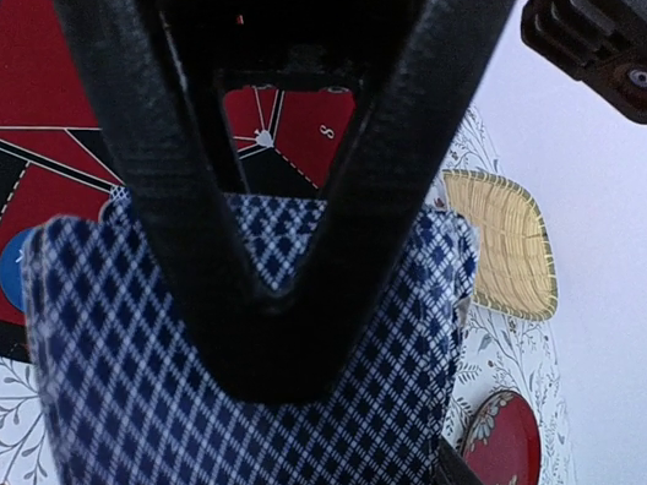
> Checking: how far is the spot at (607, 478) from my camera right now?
It's 41.9 cm away.
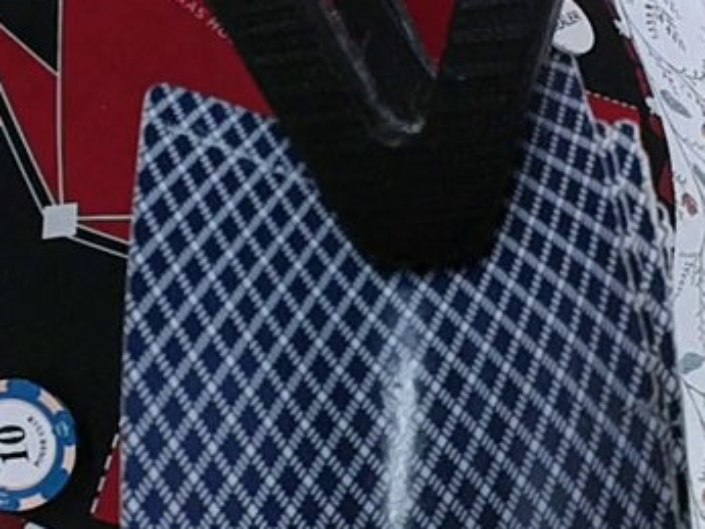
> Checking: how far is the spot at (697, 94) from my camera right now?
It's 43.4 cm away.
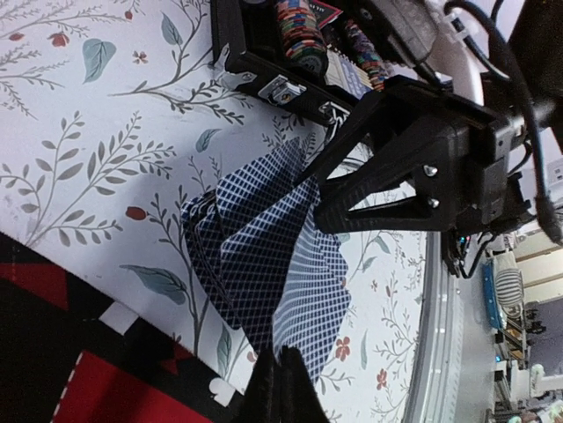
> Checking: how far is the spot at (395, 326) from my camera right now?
It's 24.6 cm away.
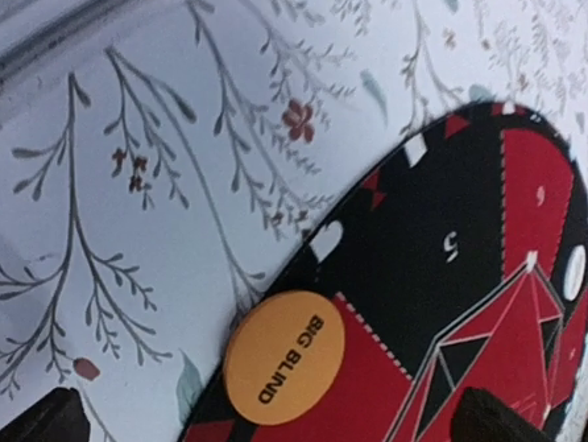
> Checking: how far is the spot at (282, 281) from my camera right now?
It's 14.5 cm away.
